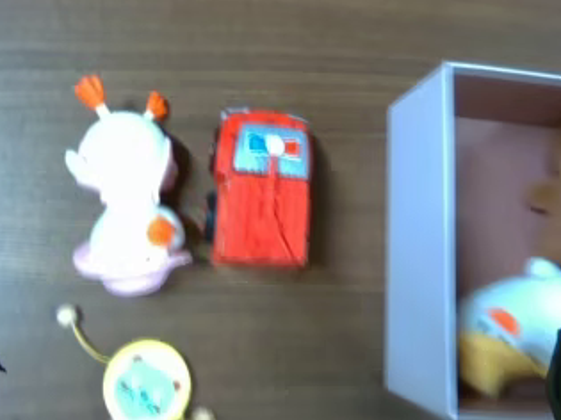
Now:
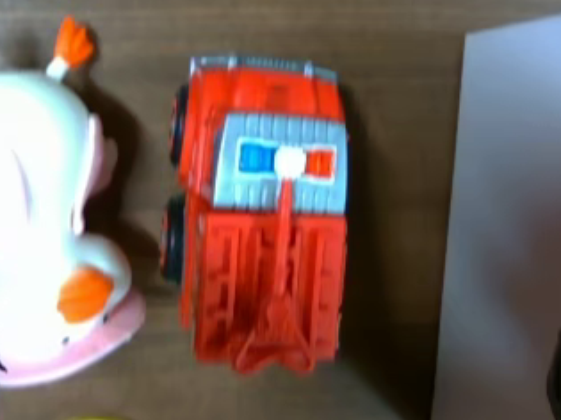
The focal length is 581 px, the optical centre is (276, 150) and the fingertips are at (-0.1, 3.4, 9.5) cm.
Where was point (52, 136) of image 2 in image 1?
[147, 142]
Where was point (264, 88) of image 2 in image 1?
[263, 119]
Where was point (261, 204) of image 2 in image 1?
[260, 169]
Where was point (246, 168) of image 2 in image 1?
[252, 148]
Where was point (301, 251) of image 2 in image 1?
[282, 197]
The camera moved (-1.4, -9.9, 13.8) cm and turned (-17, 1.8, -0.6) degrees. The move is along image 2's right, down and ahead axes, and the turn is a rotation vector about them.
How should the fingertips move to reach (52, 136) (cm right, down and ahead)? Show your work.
Match in image 1: (147, 142)
Lens distortion: small
Corrected for the turn = (147, 142) rotated by (17, -1.8, 0.6) degrees = (122, -39)
Shift in y = -39 - 136 = -175 px
Pixels from centre = -39 - 150 = -189 px
Depth = (focal length × move down - pixels from centre × move ahead) / shift = (581 × (-9.9) - (-189) × 13.8) / (-175) = (-5751.9 - (-2608.2)) / (-175) = -3143.7 / (-175) = 18.0 cm
Right of the camera = (x - centre x) × depth / focal length = (52 - 276) × 18.0 / 581 = -6.9 cm
Down from the camera = (y - centre y) × depth / focal length = (136 - 150) × 18.0 / 581 = -0.4 cm
From the fingertips = (right, down, depth) - fingertips = (-6.9, -0.4, 18.0) - (-0.1, 3.4, 9.5) = (-6.8, -3.8, 8.5) cm
Between the fingers? no
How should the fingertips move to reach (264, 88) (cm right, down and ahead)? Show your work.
Match in image 1: (263, 119)
Lens distortion: small
Corrected for the turn = (263, 119) rotated by (17, -1.8, 0.6) degrees = (244, -63)
Shift in y = -63 - 88 = -151 px
Pixels from centre = -63 - 150 = -213 px
Depth = (focal length × move down - pixels from centre × move ahead) / shift = (581 × (-9.9) - (-213) × 13.8) / (-151) = (-5751.9 - (-2939.4)) / (-151) = -2812.5 / (-151) = 18.6 cm
Right of the camera = (x - centre x) × depth / focal length = (264 - 276) × 18.6 / 581 = -0.4 cm
Down from the camera = (y - centre y) × depth / focal length = (88 - 150) × 18.6 / 581 = -2.0 cm
From the fingertips = (right, down, depth) - fingertips = (-0.4, -2.0, 18.6) - (-0.1, 3.4, 9.5) = (-0.3, -5.4, 9.1) cm
Between the fingers? no
